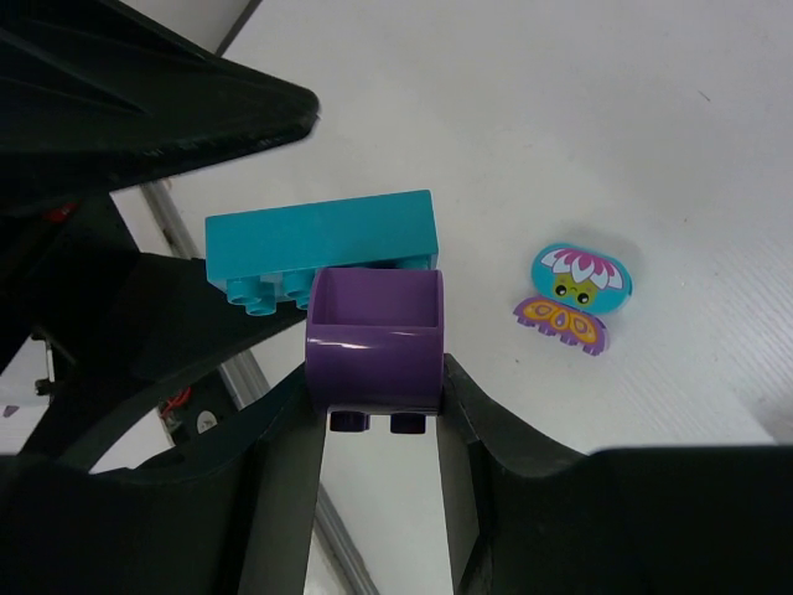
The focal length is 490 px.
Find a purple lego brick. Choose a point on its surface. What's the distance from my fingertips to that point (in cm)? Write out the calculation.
Where the fingertips would meet: at (381, 364), depth: about 14.9 cm
Purple lego brick: at (376, 319), depth: about 12.1 cm
Forward = object depth - fingertip depth = 12.1 - 14.9 = -2.8 cm
Right of the fingertips: about 0.0 cm
Down from the fingertips: about -1.5 cm
Total distance = sqrt(forward^2 + right^2 + down^2) = sqrt((-2.8)^2 + 0.0^2 + (-1.5)^2) = 3.2 cm
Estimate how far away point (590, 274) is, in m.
0.31
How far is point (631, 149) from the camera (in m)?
0.33
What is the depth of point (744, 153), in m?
0.30
